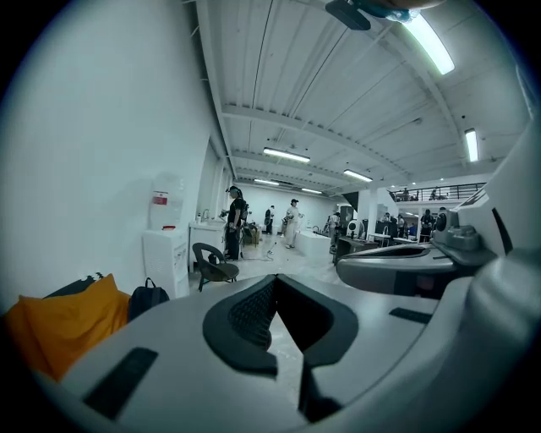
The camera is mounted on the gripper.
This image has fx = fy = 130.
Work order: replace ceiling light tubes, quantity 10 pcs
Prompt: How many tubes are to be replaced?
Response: 10 pcs

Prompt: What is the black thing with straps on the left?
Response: a backpack

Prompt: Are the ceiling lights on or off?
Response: on

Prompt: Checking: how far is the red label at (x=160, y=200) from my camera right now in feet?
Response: Approximately 2.6 ft.

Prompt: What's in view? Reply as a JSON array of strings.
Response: ["people", "chair", "backpack", "orange cloth", "water dispenser", "ceiling lights", "railing", "gripper"]

